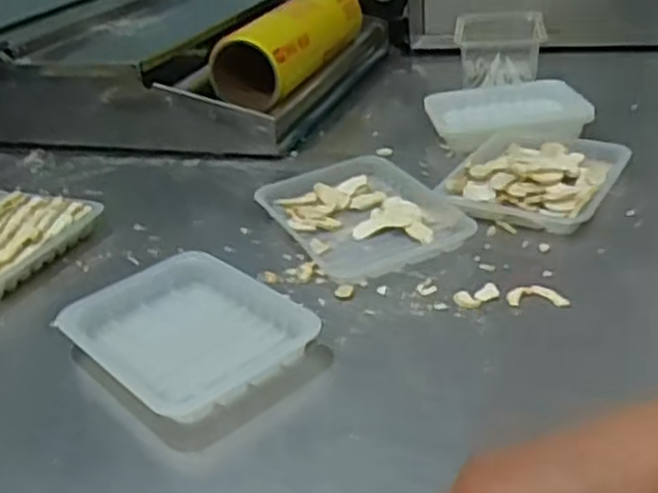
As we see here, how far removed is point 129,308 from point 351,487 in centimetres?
24.8

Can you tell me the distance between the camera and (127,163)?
871 mm

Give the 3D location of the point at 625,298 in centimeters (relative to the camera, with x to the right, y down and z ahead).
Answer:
(21.4, 3.8, 53.8)

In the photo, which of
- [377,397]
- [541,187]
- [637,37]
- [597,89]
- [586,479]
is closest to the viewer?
[586,479]

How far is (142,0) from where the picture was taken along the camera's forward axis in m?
1.165

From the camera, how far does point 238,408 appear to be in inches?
18.37

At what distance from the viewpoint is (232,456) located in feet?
1.410

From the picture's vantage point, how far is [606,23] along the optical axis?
4.455 ft

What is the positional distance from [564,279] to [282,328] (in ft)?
0.708

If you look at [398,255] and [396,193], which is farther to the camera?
[396,193]

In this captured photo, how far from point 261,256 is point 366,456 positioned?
0.263 m

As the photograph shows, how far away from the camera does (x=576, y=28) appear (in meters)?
1.375

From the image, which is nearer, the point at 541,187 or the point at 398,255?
the point at 398,255

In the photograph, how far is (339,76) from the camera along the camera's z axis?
40.33 inches

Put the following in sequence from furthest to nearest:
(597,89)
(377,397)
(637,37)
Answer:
(637,37), (597,89), (377,397)

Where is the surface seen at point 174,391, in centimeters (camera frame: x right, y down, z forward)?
(-9.8, 9.3, 47.9)

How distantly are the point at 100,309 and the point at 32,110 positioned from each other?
1.587 feet

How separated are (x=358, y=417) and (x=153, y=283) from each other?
0.722 feet

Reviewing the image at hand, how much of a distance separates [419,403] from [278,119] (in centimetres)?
48.3

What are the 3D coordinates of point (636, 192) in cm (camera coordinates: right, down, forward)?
(27.9, -4.9, 67.8)

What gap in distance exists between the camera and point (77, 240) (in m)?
0.704

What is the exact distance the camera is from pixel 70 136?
966 millimetres

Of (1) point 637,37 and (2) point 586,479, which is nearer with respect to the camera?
(2) point 586,479
